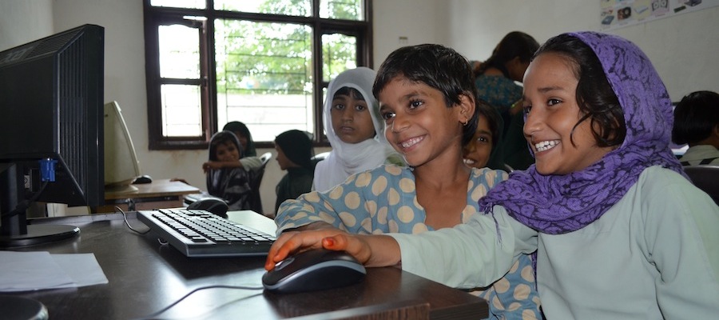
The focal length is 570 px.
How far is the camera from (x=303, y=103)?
21.4 feet

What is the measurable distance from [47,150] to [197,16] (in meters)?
5.16

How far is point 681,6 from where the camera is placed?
391 cm

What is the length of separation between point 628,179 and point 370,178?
1.80 feet

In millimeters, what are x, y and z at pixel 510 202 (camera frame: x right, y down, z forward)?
(277, 78, 1034)

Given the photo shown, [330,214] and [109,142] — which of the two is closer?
[330,214]

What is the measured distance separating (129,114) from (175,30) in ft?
3.23

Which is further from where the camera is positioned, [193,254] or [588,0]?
[588,0]

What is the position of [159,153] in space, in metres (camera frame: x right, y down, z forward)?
(-2.08, -0.07, 5.88)

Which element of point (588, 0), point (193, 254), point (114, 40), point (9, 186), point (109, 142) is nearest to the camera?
point (193, 254)

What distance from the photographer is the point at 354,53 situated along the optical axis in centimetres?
670

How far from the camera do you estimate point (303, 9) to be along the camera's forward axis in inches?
250

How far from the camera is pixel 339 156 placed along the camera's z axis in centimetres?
255

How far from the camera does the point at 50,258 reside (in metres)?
0.87

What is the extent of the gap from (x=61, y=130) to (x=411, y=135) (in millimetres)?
718

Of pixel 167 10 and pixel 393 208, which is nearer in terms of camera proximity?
pixel 393 208

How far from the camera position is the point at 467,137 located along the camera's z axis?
4.57 ft

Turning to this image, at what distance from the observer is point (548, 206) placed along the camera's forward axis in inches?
39.2

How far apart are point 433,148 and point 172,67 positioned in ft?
17.1

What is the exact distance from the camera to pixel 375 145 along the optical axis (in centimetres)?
243

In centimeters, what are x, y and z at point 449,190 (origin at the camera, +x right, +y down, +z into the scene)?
(20, 7, 128)

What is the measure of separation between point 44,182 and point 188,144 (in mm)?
4906

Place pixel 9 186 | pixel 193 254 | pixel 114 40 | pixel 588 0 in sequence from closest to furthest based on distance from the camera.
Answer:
pixel 193 254 → pixel 9 186 → pixel 588 0 → pixel 114 40
